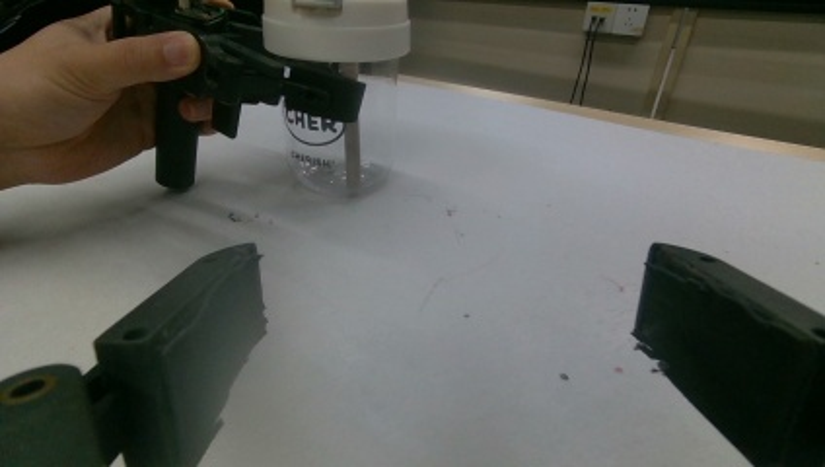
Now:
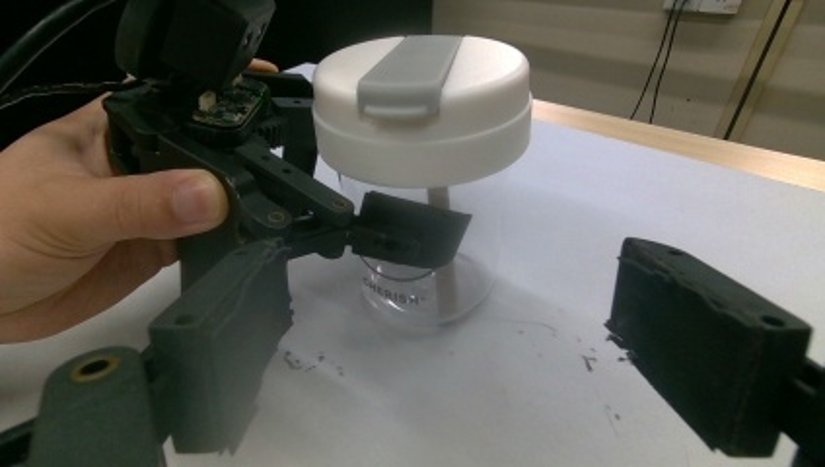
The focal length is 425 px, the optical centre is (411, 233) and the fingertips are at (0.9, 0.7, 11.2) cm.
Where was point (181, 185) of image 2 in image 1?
[170, 39]
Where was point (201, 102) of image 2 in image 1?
[180, 3]
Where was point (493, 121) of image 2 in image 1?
[381, 20]
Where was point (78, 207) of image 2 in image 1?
[96, 53]
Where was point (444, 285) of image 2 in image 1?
[351, 151]
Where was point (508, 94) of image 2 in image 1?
[390, 4]
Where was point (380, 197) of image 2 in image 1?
[303, 64]
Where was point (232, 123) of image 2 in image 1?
[203, 18]
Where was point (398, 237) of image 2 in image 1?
[314, 89]
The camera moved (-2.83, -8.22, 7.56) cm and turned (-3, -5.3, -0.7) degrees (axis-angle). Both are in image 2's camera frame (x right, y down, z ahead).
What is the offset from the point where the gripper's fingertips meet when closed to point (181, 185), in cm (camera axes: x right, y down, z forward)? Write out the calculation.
Match in image 1: (170, 39)
Lens distortion: small
Corrected for the turn = (170, 39) rotated by (3, 5.3, 0.7) degrees = (217, 19)
Shift in y = 19 − 185 = -166 px
Pixels from centre = 19 − 233 = -214 px
Depth = (focal length × move down − pixels from centre × move ahead) ÷ shift = (425 × (-8.22) − (-214) × 7.56) ÷ (-166) = (-3493.5 − (-1617.84)) ÷ (-166) = -1875.66 ÷ (-166) = 11.3 cm
Right of the camera = (x − centre x) × depth ÷ focal length = (181 − 411) × 11.3 ÷ 425 = -6.1 cm
Down from the camera = (y − centre y) × depth ÷ focal length = (185 − 233) × 11.3 ÷ 425 = -1.3 cm
From the fingertips = (right, down, depth) − fingertips = (-6.1, -1.3, 11.3) − (0.9, 0.7, 11.2) = (-7.0, -2.0, 0.1) cm
Between the fingers? no
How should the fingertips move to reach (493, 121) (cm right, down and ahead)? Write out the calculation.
Match in image 1: (381, 20)
Lens distortion: small
Corrected for the turn = (381, 20) rotated by (3, 5.3, 0.7) degrees = (423, -8)
Shift in y = -8 − 121 = -129 px
Pixels from centre = -8 − 233 = -241 px
Depth = (focal length × move down − pixels from centre × move ahead) ÷ shift = (425 × (-8.22) − (-241) × 7.56) ÷ (-129) = (-3493.5 − (-1821.96)) ÷ (-129) = -1671.54 ÷ (-129) = 13.0 cm
Right of the camera = (x − centre x) × depth ÷ focal length = (493 − 411) × 13.0 ÷ 425 = 2.5 cm
Down from the camera = (y − centre y) × depth ÷ focal length = (121 − 233) × 13.0 ÷ 425 = -3.4 cm
From the fingertips = (right, down, depth) − fingertips = (2.5, -3.4, 13.0) − (0.9, 0.7, 11.2) = (1.6, -4.1, 1.8) cm
Between the fingers? no
